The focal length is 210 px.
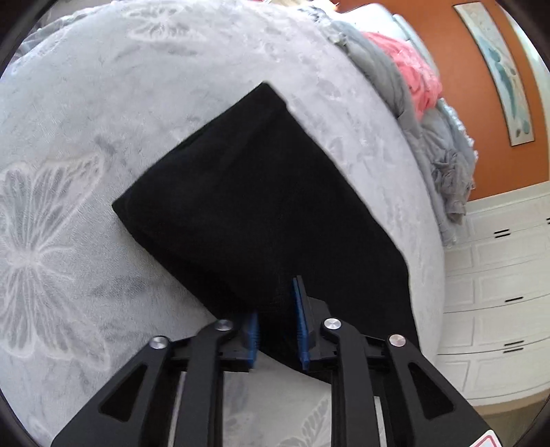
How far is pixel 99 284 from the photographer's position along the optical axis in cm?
8.4

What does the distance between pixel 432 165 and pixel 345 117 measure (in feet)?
3.880

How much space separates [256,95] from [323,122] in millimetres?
125

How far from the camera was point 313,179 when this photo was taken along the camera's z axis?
0.707 ft

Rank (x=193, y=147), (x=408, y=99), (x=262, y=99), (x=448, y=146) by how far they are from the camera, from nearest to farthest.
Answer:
1. (x=193, y=147)
2. (x=262, y=99)
3. (x=408, y=99)
4. (x=448, y=146)

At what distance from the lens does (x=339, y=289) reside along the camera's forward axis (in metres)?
0.204

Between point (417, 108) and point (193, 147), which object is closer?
point (193, 147)

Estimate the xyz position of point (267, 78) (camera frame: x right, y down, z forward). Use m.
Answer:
(-0.010, -0.181, 0.206)

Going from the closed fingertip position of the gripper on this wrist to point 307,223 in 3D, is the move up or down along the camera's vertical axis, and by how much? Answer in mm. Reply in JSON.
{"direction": "up", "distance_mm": 42}

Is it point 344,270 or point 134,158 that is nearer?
point 134,158

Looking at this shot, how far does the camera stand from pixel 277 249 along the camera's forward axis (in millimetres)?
159

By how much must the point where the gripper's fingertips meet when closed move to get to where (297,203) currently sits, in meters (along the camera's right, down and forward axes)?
(0.019, -0.059, 0.058)

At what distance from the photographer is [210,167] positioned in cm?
13.0

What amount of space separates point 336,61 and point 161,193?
588 millimetres

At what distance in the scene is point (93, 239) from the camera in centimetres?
8.6

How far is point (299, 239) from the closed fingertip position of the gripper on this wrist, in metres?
0.063

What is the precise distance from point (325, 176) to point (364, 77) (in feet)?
2.265

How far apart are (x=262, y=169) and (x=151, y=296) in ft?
0.400

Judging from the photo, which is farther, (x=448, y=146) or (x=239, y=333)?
(x=448, y=146)

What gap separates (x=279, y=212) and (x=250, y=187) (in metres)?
0.033

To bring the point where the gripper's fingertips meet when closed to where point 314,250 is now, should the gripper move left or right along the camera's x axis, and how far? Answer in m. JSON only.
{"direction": "right", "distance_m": 0.035}

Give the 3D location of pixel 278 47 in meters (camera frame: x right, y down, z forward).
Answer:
(0.003, -0.288, 0.243)

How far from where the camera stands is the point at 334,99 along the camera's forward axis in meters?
0.321

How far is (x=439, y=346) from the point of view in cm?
123.1

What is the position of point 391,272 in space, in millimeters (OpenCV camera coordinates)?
(173, 62, 284)

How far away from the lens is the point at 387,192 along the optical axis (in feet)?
1.320

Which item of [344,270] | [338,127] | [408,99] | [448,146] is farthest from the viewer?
[448,146]
